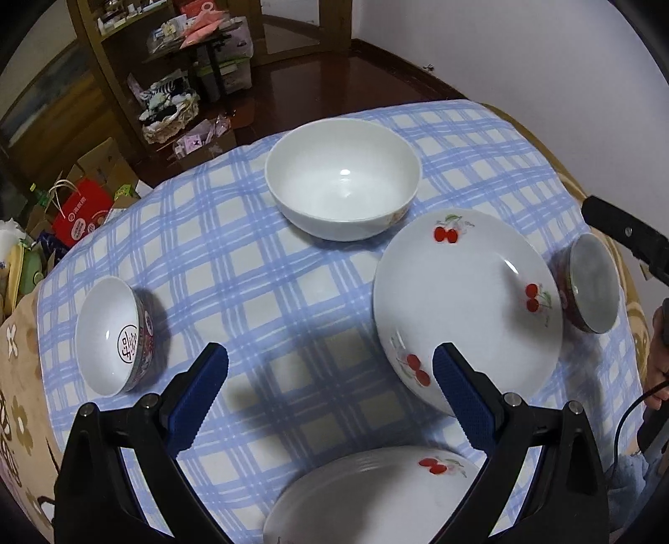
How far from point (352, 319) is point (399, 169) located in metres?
0.143

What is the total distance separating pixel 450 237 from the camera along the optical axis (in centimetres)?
23.0

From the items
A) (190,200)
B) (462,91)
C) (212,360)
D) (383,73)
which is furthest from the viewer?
(383,73)

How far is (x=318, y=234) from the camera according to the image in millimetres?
207

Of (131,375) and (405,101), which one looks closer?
(131,375)

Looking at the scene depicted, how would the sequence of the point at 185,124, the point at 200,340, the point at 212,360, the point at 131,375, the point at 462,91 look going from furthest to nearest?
the point at 462,91 → the point at 185,124 → the point at 200,340 → the point at 131,375 → the point at 212,360

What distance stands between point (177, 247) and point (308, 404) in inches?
7.84

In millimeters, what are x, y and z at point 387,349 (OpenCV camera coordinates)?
(39, 53, 170)

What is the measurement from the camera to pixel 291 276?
0.722 feet

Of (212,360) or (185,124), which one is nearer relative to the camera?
(212,360)

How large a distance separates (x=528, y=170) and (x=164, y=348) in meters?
0.512

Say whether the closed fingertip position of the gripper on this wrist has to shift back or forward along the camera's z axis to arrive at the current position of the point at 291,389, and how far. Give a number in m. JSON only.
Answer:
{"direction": "forward", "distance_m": 0.055}

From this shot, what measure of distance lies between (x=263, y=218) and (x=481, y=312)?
226 millimetres

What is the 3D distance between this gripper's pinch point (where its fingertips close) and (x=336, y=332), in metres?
0.069

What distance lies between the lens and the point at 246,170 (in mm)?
270

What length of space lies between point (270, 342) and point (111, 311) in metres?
0.182

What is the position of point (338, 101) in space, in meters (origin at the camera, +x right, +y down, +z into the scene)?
(0.036, -0.848, 1.082)

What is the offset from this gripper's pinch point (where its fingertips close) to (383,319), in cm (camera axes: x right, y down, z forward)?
(3.8, -0.1, 5.2)

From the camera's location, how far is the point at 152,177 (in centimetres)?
86.3

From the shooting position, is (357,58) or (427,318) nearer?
(427,318)

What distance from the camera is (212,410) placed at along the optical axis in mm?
179

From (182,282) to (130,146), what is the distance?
1.107m

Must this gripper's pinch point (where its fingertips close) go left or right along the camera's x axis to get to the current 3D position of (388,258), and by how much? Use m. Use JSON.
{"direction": "right", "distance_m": 0.046}

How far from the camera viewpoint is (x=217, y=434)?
0.562 feet

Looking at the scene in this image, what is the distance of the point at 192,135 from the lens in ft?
2.649

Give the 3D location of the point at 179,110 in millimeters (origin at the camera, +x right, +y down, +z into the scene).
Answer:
(-618, -661, 761)

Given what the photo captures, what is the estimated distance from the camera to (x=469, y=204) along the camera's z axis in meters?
0.247
